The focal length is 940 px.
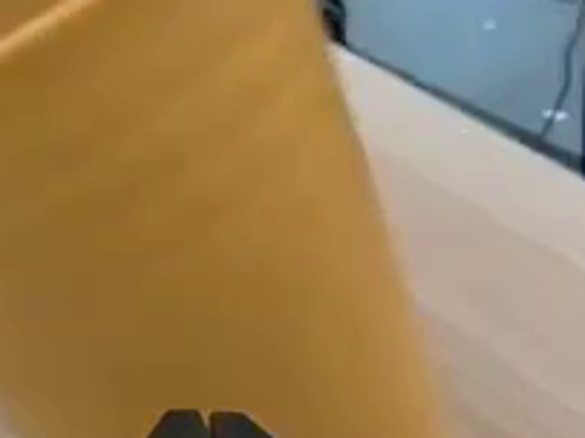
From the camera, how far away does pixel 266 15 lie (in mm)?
118

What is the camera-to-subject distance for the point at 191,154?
0.112 metres

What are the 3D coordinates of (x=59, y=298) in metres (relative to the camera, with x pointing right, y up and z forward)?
(-0.030, -0.010, 0.116)

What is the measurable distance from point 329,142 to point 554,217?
158 mm

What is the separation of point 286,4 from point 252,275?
0.035 meters

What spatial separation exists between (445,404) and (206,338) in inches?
4.69

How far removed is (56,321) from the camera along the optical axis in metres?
0.118

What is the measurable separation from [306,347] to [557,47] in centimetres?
212.6

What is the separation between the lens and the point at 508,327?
245 mm

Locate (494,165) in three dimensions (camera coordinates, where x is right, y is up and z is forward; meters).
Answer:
(0.058, 0.015, 0.295)

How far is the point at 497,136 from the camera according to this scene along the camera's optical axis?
1.001 feet

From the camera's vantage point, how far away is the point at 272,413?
0.433 ft

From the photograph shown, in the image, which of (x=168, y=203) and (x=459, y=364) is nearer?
(x=168, y=203)

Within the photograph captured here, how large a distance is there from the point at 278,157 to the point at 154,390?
3.5 centimetres

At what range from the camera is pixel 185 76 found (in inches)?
4.28

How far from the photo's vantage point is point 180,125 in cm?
11.0

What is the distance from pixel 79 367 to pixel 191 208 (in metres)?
0.028

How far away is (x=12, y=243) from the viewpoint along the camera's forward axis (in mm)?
110

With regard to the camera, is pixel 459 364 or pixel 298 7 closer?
pixel 298 7

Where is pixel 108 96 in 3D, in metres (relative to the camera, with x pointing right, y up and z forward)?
(-0.021, 0.014, 0.104)
